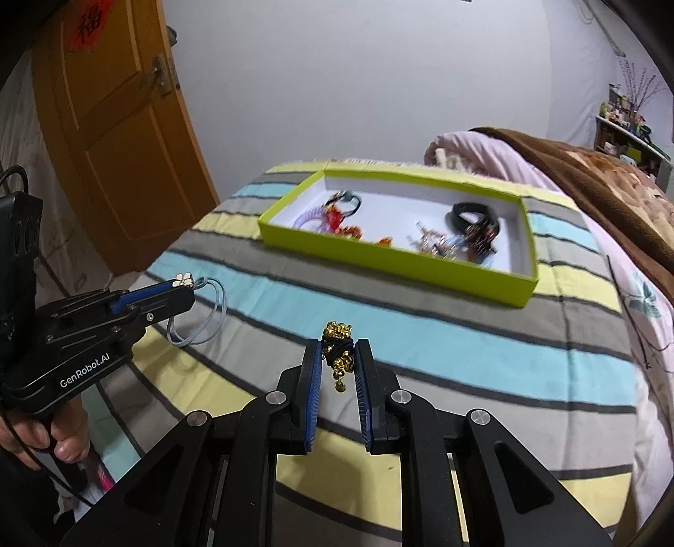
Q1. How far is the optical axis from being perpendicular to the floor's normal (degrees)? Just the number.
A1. 43

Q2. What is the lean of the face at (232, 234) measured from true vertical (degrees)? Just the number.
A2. 90

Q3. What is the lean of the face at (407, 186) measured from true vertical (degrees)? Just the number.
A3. 18

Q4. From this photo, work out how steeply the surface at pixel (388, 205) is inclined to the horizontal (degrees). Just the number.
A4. 0

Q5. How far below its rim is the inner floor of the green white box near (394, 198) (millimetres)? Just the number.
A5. 30

